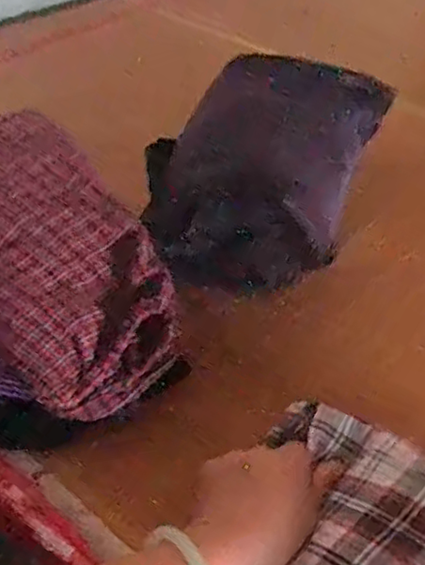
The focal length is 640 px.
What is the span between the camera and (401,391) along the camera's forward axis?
1.800 feet

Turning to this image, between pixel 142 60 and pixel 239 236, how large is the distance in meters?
1.011

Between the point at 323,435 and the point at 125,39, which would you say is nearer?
the point at 323,435

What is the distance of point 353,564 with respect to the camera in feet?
1.328

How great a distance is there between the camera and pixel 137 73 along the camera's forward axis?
1490 millimetres

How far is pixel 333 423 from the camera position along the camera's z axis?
0.485m

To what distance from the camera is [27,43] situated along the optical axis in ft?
4.178

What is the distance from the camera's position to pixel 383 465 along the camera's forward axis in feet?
1.528

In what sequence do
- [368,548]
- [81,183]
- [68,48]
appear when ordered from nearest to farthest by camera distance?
[368,548] → [81,183] → [68,48]

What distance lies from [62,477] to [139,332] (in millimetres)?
136

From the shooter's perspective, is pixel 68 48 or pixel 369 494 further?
pixel 68 48

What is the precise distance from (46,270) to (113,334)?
3.57 inches

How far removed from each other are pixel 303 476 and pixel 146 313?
17.2 cm

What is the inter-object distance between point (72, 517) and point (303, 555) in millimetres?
198

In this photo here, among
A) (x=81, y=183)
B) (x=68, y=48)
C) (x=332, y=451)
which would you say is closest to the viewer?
(x=332, y=451)

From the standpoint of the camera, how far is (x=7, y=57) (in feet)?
4.056

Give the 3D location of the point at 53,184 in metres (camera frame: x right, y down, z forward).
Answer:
(-0.146, -0.087, 0.591)

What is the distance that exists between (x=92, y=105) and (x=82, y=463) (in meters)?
1.075

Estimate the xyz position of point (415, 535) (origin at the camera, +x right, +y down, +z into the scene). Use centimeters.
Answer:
(13.3, 16.7, 41.6)

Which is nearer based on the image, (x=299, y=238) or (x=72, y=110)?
(x=299, y=238)

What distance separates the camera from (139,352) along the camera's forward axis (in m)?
0.507

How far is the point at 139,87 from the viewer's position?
1.509 m

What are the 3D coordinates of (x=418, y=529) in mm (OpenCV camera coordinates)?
(136, 165, 419)
